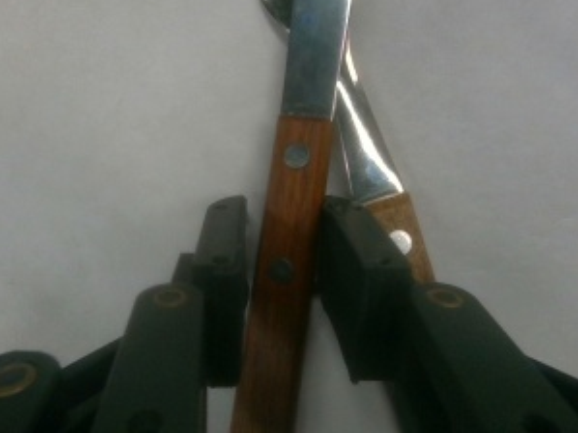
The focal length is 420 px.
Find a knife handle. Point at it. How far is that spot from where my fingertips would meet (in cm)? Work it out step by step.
Where the fingertips would meet: at (280, 225), depth ≈ 11.2 cm
Knife handle: at (283, 281), depth ≈ 8.3 cm
Ahead = object depth − fingertip depth = 8.3 − 11.2 = -2.9 cm
Right of the fingertips ≈ -0.2 cm
Down from the fingertips ≈ 0.9 cm
Straight-line distance = √(ahead² + right² + down²) = √((-2.9)² + (-0.2)² + 0.9²) = 3.0 cm
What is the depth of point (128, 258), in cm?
11.2
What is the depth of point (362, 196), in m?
0.089
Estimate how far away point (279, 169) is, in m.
0.085
